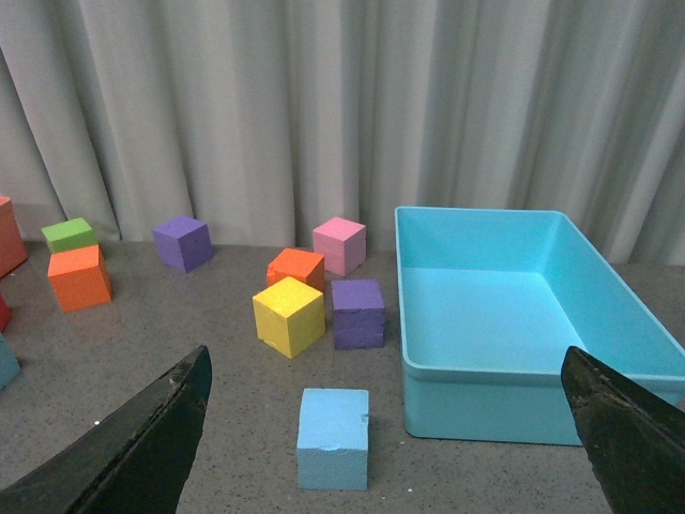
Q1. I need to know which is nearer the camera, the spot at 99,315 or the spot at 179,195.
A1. The spot at 99,315

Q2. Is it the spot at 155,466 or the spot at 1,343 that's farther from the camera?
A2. The spot at 1,343

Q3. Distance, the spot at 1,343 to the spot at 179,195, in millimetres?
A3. 331 mm

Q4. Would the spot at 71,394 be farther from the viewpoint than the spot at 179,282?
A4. No

